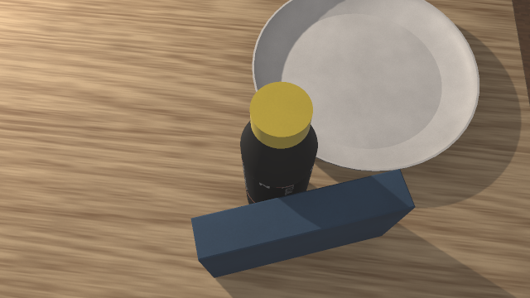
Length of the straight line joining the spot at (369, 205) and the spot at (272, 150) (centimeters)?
Roughly 6.7cm.

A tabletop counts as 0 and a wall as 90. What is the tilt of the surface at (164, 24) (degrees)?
Roughly 0°.

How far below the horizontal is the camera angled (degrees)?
Roughly 66°.

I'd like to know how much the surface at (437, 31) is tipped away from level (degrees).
Roughly 28°.

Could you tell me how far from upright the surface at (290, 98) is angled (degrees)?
Roughly 90°.

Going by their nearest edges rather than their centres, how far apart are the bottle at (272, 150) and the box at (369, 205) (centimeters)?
Roughly 0.5cm.

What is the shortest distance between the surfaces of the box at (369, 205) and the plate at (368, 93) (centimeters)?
Roughly 2.0cm.

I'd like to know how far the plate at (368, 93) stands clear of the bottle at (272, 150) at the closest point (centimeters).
Roughly 1.2cm.

